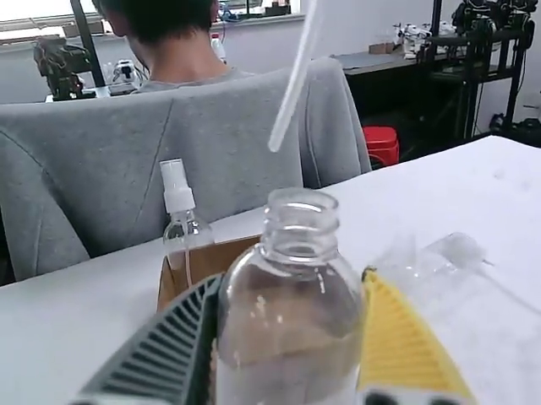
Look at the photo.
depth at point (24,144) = 441 mm
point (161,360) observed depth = 86 mm
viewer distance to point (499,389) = 271 mm
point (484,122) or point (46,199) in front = point (46,199)
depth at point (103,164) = 475 mm
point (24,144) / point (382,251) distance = 428 mm
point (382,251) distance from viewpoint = 432 mm
